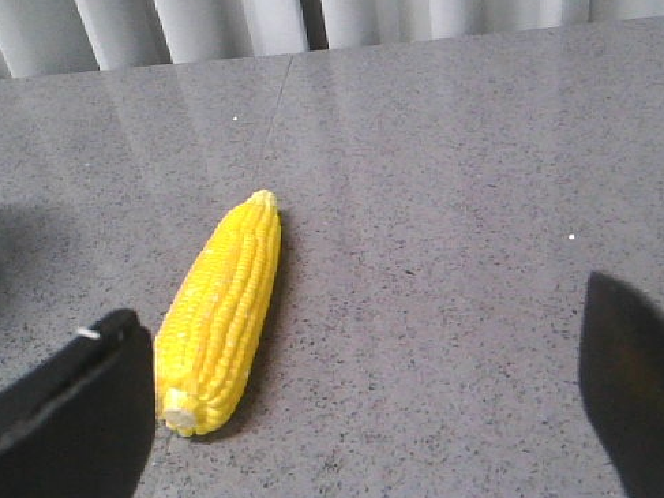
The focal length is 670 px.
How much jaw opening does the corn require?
Roughly 5.0 centimeters.
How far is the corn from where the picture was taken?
I'd say 34.8 centimeters.
